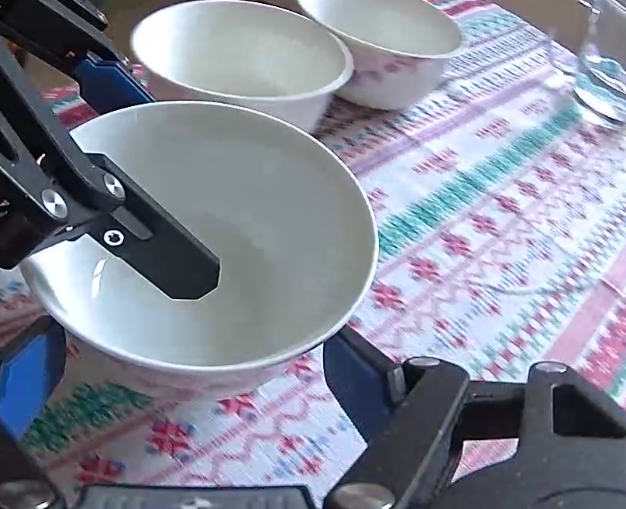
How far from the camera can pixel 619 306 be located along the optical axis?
28.6 centimetres

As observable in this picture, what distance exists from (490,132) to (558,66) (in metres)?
0.186

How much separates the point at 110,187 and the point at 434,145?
0.259m

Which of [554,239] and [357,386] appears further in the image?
[554,239]

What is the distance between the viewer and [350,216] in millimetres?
167

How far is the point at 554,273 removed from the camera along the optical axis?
29.1 centimetres

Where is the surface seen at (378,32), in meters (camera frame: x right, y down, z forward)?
(0.050, -0.153, 0.383)

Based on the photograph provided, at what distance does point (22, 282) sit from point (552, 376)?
7.95 inches

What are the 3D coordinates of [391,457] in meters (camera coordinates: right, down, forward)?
(0.011, 0.026, 0.070)

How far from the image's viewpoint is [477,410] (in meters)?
0.092

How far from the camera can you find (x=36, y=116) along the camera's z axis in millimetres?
110

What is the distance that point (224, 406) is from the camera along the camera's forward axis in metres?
0.203

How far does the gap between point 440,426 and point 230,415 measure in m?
0.136

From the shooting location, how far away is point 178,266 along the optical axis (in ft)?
0.474

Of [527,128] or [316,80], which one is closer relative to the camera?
[316,80]

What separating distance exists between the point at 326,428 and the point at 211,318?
0.068 metres

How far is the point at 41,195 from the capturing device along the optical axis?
0.098 metres

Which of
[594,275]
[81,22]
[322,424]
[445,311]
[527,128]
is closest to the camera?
[81,22]

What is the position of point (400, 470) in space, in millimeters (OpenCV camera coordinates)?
(11, 26, 67)

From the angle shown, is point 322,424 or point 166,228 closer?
point 166,228

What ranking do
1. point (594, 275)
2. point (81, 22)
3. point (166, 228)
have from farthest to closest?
1. point (594, 275)
2. point (81, 22)
3. point (166, 228)

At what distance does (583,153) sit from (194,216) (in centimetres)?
32.0

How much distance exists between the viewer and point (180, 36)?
0.300 metres
